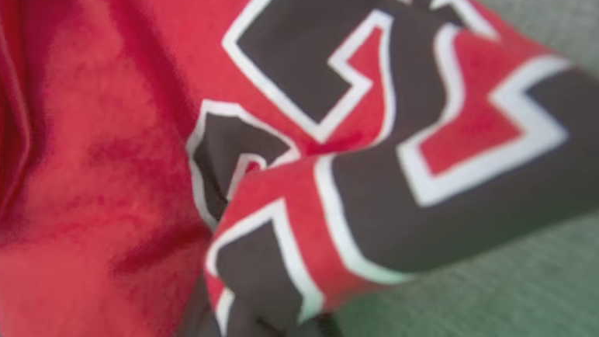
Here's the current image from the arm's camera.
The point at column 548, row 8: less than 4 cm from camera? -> No.
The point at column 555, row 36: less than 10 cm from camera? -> Yes.
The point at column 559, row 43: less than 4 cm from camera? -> No.
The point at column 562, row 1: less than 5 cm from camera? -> No.
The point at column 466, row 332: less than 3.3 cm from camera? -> No.
